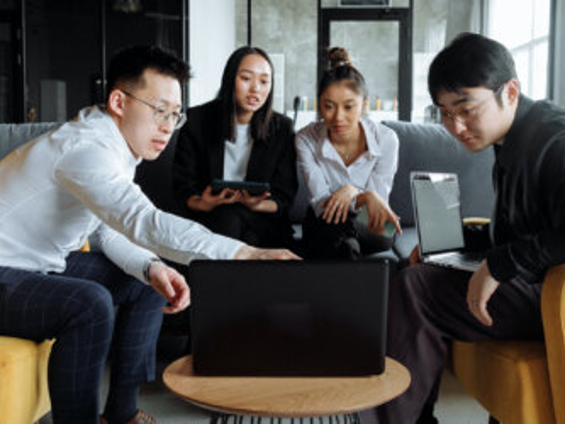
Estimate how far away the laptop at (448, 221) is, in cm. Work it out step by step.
Edge pixels: (440, 172), (452, 268)
Real size: about 24.4 cm
Size in pixels = sqrt((452 - 440)^2 + (268 - 172)^2) = 97 px
Focal length: about 670 px
Depth = focal length * real size / size in pixels = 670 * 24.4 / 97 = 168.5 cm
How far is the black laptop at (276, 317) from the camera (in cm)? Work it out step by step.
Edge pixels: (189, 317), (387, 317)
Real size: about 32.0 cm
Size in pixels = 387 - 189 = 198 px
Depth = focal length * real size / size in pixels = 670 * 32.0 / 198 = 108.3 cm
